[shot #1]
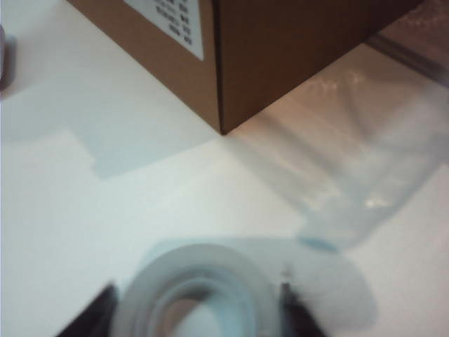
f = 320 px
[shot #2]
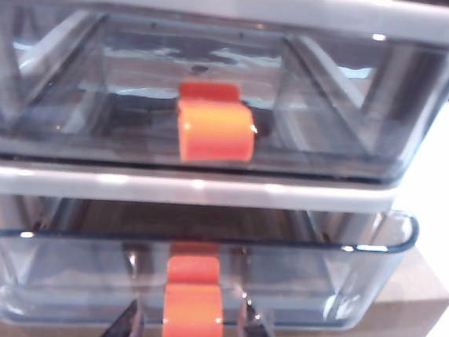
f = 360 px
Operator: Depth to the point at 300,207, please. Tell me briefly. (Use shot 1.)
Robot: Looks like 5.1 inches.
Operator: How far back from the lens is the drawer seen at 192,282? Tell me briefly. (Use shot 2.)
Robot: Somewhere near 4.4 inches.
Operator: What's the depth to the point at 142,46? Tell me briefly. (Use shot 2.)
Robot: Approximately 3.4 inches.
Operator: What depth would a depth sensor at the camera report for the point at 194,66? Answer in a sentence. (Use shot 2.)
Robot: The depth is 3.6 inches.
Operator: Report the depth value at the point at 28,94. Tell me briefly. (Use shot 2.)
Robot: 3.6 inches from the camera.
